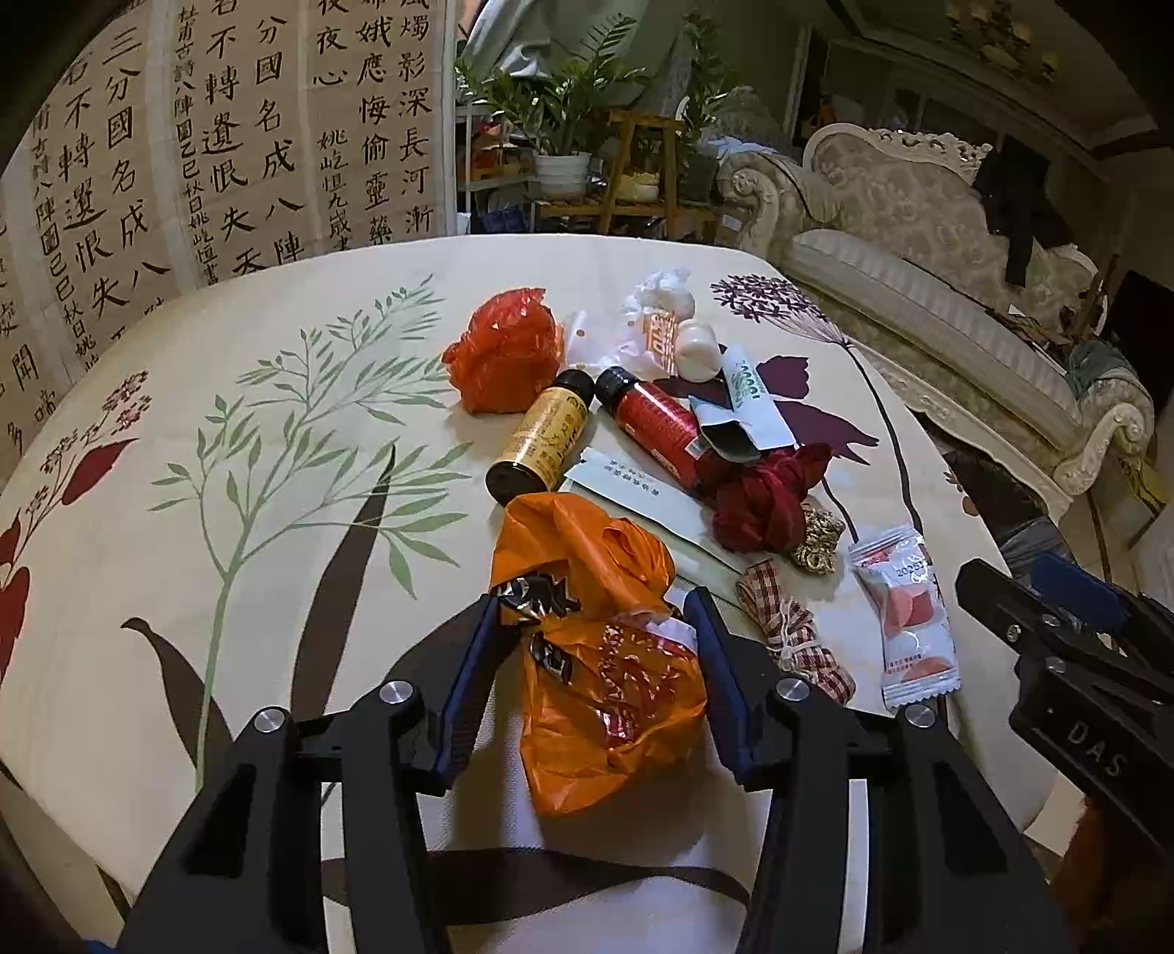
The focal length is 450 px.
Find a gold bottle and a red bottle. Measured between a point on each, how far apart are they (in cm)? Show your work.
Gold bottle: at (543, 439), depth ≈ 16.1 cm
Red bottle: at (652, 422), depth ≈ 17.9 cm
Gap across the image ≈ 4.3 cm
Depth gap = 17.9 - 16.1 = 1.8 cm
Distance = sqrt(gap across the image^2 + depth gap^2) = sqrt(4.3^2 + 1.8^2) = 4.7 cm
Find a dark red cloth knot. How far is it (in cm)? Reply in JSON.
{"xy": [763, 500], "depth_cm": 13.3}
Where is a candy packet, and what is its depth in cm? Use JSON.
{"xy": [910, 616], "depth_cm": 12.5}
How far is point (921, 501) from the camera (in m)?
0.184
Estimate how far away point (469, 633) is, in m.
0.096
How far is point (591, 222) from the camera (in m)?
1.113
